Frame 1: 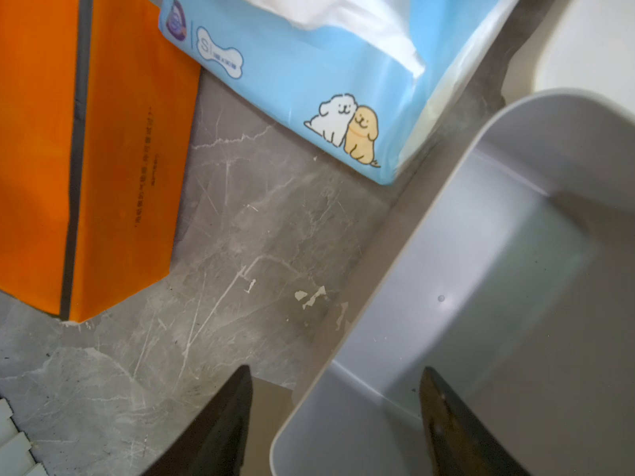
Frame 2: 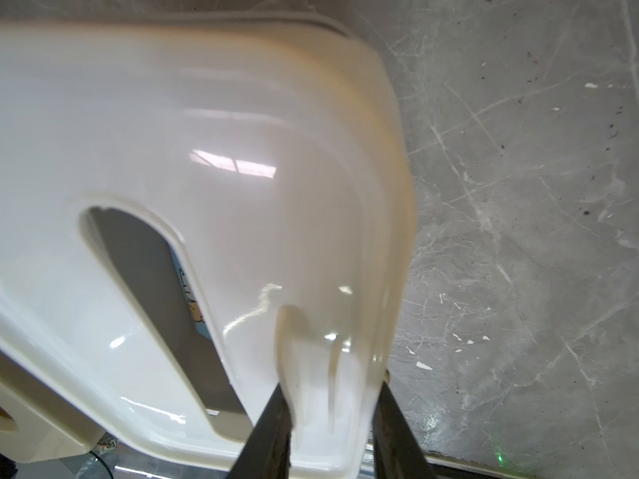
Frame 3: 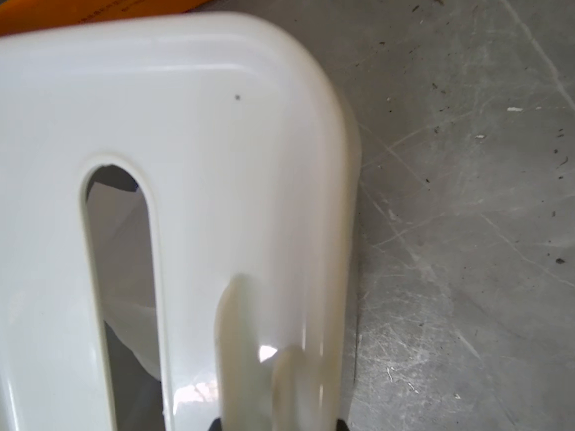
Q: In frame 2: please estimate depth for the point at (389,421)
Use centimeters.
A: ~7.4 centimeters
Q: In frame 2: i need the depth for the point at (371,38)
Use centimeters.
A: ~14.9 centimeters
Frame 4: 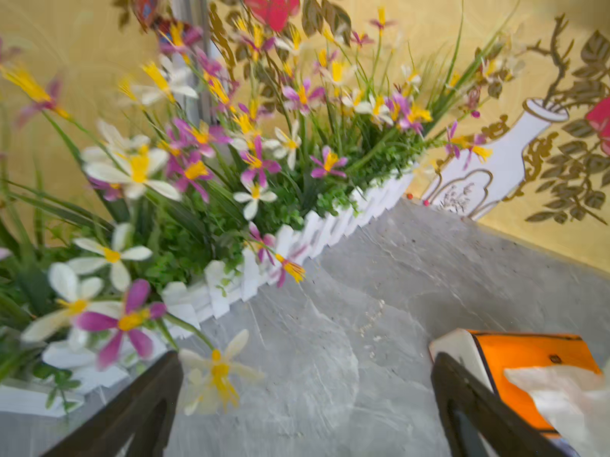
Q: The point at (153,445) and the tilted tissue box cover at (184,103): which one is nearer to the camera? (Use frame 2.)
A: The tilted tissue box cover at (184,103)
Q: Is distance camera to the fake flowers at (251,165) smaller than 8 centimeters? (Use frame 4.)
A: No
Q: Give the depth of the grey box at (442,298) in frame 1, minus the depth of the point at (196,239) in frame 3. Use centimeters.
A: 8.8 centimeters
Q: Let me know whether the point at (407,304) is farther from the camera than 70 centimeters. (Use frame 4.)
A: No
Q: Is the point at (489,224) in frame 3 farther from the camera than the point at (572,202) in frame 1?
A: Yes
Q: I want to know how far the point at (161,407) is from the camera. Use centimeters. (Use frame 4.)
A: ~8.6 centimeters
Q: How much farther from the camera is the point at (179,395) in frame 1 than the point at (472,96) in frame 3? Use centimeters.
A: 6.7 centimeters
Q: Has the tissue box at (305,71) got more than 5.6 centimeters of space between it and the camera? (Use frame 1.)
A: Yes
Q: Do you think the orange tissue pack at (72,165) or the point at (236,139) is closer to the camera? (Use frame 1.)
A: The orange tissue pack at (72,165)
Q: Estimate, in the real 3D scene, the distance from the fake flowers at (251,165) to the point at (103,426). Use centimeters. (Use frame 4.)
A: ~16.2 centimeters
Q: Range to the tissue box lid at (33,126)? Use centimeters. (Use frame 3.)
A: ~9.4 centimeters
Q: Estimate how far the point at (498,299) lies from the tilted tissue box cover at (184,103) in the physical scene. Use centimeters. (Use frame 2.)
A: ~24.3 centimeters
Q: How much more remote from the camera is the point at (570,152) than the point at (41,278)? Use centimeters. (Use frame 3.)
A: ~6.6 centimeters
